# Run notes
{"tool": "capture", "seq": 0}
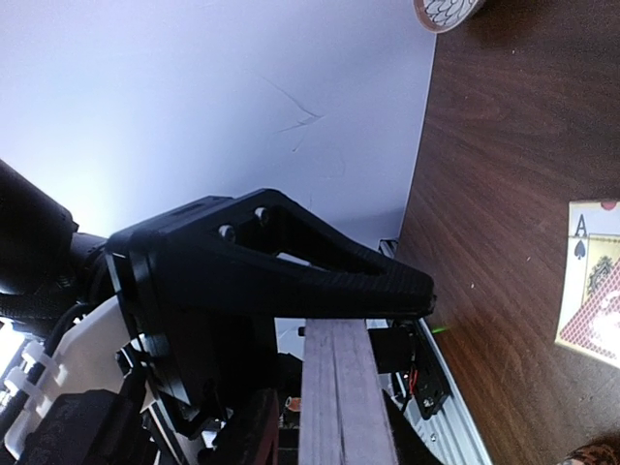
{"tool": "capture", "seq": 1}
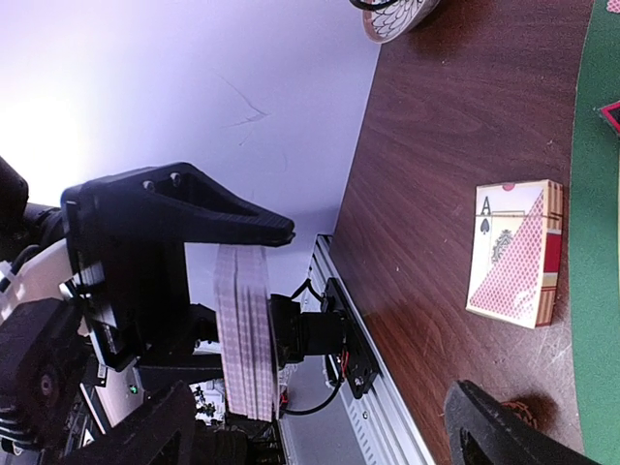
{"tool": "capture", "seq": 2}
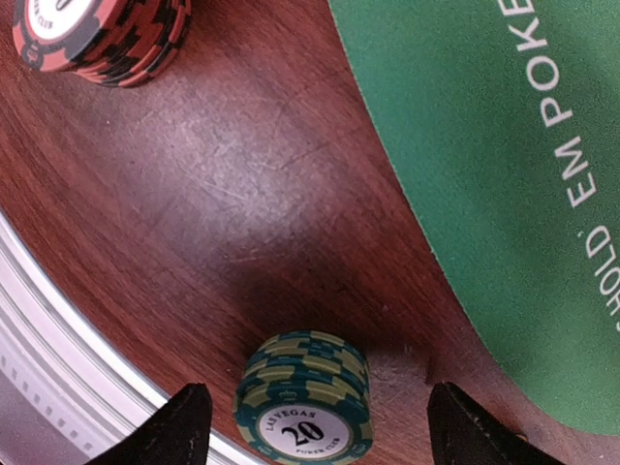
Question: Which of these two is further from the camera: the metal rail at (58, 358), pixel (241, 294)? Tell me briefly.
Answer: The metal rail at (58, 358), by depth.

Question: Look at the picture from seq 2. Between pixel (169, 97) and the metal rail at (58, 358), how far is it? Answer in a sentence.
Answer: The distance is about 14.1 cm.

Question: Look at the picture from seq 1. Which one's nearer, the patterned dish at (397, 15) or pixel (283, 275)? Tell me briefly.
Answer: The patterned dish at (397, 15), it seems.

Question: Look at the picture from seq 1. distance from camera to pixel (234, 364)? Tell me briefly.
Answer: Roughly 10.3 cm from the viewpoint.

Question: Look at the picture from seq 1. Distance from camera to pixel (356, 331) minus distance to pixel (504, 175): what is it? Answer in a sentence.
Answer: My estimate is 20.3 cm.

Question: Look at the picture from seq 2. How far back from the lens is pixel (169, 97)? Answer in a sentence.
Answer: The depth is 8.0 cm.

